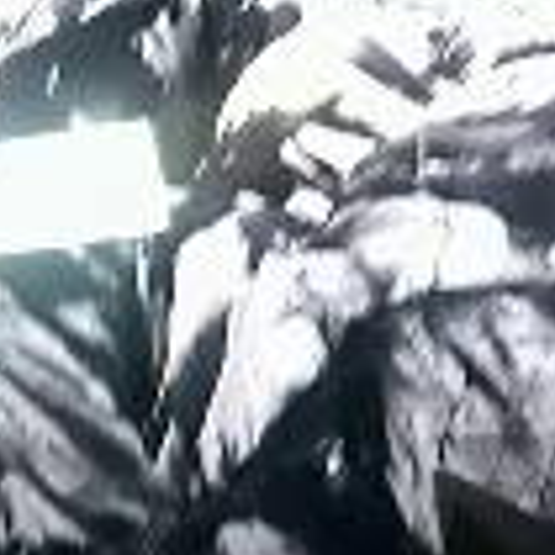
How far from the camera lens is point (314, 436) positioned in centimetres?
34.7

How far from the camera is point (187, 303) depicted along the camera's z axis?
339 mm

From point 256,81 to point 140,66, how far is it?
0.031m

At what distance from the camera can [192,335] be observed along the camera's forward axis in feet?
1.120

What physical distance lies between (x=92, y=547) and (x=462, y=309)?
0.437ft

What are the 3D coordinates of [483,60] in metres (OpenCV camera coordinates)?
(0.051, -0.054, 0.312)

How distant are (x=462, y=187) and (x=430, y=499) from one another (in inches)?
3.58

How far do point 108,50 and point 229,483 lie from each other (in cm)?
12.9

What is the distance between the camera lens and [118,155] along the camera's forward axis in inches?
12.90

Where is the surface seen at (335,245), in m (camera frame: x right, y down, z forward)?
(0.015, -0.008, 0.330)

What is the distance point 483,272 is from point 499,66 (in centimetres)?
5.4

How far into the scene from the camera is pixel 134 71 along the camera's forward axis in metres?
0.320

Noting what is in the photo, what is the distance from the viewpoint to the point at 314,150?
322 millimetres

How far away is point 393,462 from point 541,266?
0.069 meters

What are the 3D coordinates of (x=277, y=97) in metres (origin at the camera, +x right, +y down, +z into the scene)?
(0.000, -0.047, 0.319)

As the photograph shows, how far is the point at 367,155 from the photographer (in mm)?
322

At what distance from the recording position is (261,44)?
0.315m

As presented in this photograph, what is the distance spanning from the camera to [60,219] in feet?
1.098
